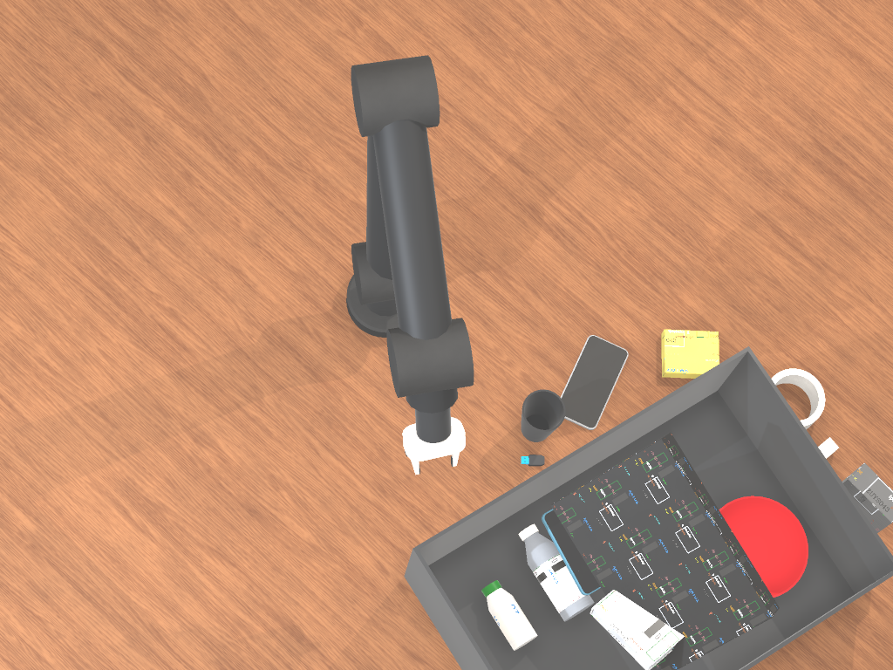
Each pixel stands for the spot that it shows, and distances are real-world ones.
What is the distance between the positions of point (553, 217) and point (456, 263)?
0.597 ft

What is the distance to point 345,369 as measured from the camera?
10.090 feet

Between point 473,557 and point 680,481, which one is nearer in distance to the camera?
point 680,481

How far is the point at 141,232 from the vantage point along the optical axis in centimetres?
311.8

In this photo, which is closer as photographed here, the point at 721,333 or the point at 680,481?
the point at 680,481

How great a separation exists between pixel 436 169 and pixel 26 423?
2.577ft

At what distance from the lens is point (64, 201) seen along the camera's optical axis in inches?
122.98

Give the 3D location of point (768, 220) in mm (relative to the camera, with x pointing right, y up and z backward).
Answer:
(539, 192, -3212)

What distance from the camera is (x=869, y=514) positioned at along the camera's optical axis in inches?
115.78

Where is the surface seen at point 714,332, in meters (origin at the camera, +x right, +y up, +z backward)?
(0.435, 0.004, -3.115)

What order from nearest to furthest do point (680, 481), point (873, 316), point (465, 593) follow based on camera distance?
point (680, 481), point (465, 593), point (873, 316)

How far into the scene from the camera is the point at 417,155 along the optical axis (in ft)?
8.366

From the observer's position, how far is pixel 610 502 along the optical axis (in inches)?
111.71

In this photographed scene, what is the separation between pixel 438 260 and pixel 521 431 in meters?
0.557

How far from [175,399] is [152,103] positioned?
513 millimetres

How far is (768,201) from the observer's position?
10.572 ft

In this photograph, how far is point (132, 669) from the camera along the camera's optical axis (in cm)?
290.5
